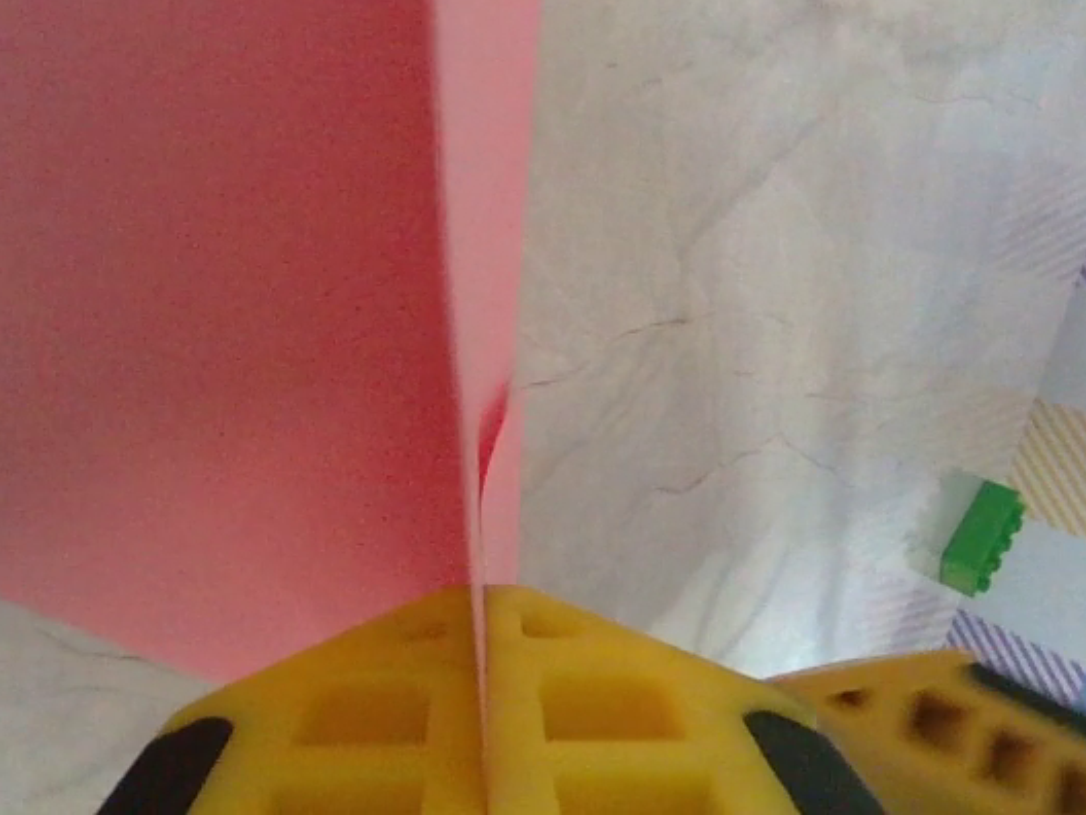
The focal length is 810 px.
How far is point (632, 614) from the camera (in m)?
0.21
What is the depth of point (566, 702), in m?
0.07
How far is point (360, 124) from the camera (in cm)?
9.9
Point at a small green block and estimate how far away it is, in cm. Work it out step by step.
Location: (973, 552)
Endpoints: (955, 590), (1009, 488)
Size in the image = sqrt((1009 - 955)^2 + (590 - 488)^2) = 115 px
Physical size: about 7.1 cm
Distance = focal length * physical size / size in the image = 810 * 7.1 / 115 = 50.0 cm
